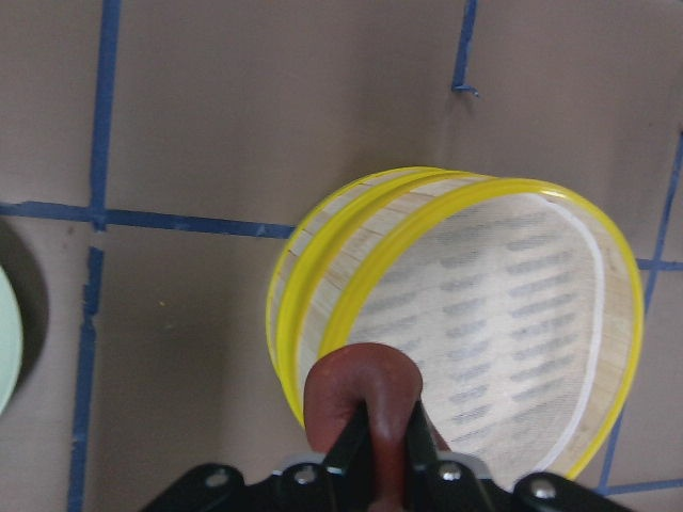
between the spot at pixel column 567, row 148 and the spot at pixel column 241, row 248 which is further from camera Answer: spot at pixel column 567, row 148
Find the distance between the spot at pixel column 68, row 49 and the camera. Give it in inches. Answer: 11.7
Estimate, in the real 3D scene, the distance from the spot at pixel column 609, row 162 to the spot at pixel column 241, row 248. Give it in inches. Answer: 13.3
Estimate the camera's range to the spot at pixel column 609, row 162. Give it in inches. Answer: 17.7
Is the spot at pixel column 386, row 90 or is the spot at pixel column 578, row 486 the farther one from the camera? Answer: spot at pixel column 386, row 90
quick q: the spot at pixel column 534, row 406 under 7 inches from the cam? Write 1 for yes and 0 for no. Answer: 0
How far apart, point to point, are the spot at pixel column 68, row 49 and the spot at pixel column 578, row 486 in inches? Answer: 13.3
